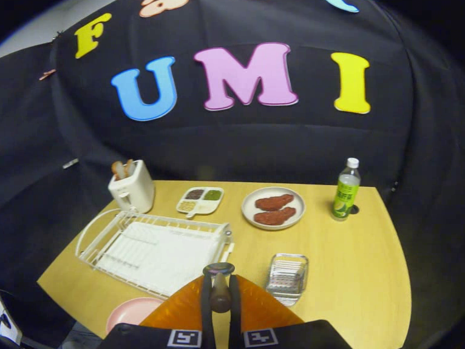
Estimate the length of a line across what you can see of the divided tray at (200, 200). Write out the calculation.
Real size ~ 16.2 cm
Opposite edges: (178, 202), (220, 202)
Apparent size = 220 - 178 = 42 px
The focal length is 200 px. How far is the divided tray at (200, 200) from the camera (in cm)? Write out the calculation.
Distance from the camera = focal length * real size / apparent size = 200 * 16.2 / 42 = 77.1 cm
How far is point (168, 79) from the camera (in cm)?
64.9
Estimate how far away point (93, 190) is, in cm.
108.4
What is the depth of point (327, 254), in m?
0.45
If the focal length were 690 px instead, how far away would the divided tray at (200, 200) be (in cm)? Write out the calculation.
Distance from the camera = focal length * real size / apparent size = 690 * 16.2 / 42 = 266.1 cm
